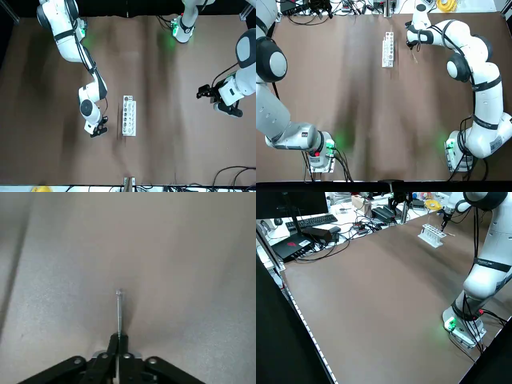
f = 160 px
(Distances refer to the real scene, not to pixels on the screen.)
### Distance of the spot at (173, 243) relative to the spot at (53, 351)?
165 mm

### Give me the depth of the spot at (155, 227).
146 mm

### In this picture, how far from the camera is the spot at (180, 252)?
148 mm

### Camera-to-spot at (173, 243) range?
147 mm

